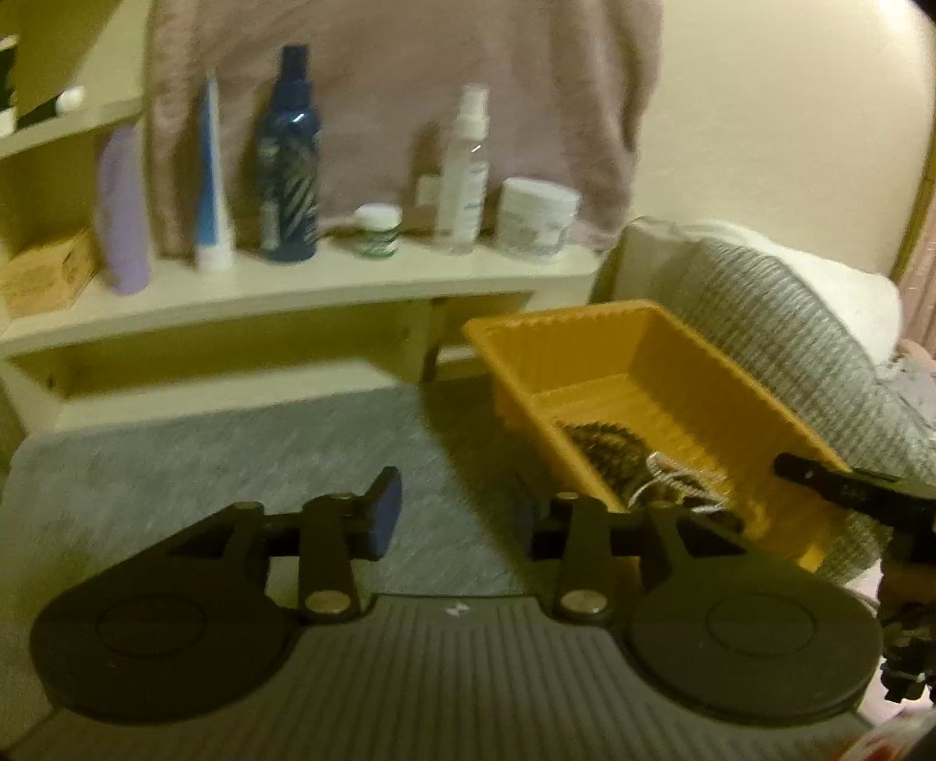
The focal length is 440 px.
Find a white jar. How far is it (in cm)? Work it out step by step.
Position in the image: (536, 217)
Opposite edges: (496, 213), (571, 226)
Size in pixels = √((571 − 496)² + (226 − 213)²) = 76 px
Physical size ≈ 5.9 cm
Depth = focal length × physical size / size in pixels = 440 × 5.9 / 76 = 34.2 cm
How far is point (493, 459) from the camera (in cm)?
28.7
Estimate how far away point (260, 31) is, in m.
0.200
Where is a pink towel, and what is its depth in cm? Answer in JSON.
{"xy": [398, 76], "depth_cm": 25.9}
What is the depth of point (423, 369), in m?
0.335
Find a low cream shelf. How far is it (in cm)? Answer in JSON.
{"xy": [328, 281], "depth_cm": 26.4}
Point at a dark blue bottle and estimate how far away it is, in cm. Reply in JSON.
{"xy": [290, 158], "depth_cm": 23.5}
